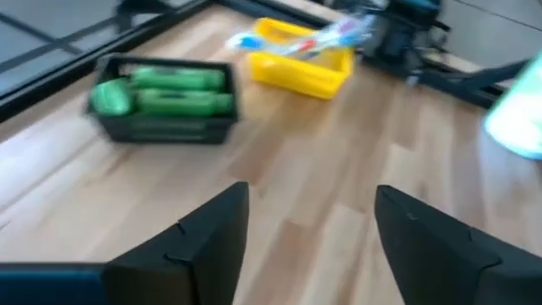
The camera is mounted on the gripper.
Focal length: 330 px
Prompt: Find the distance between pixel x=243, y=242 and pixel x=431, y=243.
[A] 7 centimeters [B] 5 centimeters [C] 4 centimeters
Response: [B] 5 centimeters

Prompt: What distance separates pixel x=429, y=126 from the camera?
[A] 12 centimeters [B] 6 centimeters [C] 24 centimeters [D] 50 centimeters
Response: [D] 50 centimeters

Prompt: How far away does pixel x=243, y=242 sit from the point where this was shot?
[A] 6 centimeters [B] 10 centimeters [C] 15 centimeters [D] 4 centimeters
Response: [B] 10 centimeters

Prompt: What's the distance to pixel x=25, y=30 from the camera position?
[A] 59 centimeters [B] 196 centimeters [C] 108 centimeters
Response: [B] 196 centimeters

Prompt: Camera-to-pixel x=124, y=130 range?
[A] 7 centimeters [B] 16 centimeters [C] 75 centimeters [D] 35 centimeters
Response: [D] 35 centimeters

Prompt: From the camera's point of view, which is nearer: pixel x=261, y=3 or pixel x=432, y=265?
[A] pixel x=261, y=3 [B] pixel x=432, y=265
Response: [B] pixel x=432, y=265

